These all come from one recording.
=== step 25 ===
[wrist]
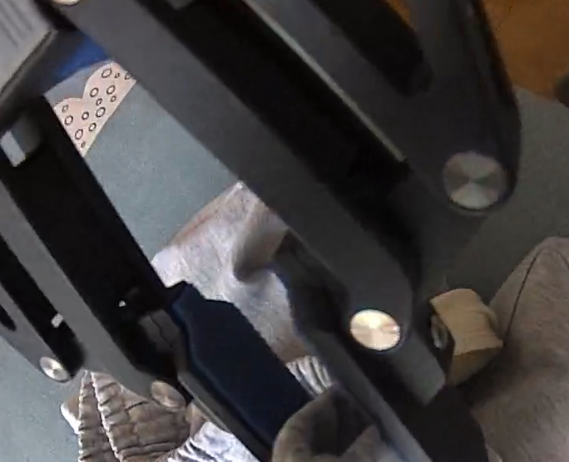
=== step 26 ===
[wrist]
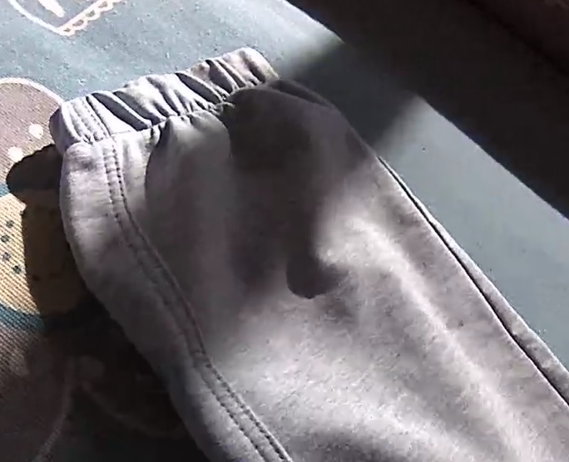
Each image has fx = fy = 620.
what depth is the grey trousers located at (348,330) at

About 23.7 centimeters

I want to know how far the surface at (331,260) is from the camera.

About 25.1 centimeters

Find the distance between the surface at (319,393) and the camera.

About 21.2 centimeters

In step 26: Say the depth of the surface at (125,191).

About 23.0 centimeters

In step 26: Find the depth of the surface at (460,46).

About 46.7 centimeters

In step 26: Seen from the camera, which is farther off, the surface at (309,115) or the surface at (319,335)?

The surface at (309,115)

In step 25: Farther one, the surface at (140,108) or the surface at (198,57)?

The surface at (140,108)

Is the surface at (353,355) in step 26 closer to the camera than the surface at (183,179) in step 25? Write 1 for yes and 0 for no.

1

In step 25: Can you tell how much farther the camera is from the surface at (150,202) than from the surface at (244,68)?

About 30.8 centimeters

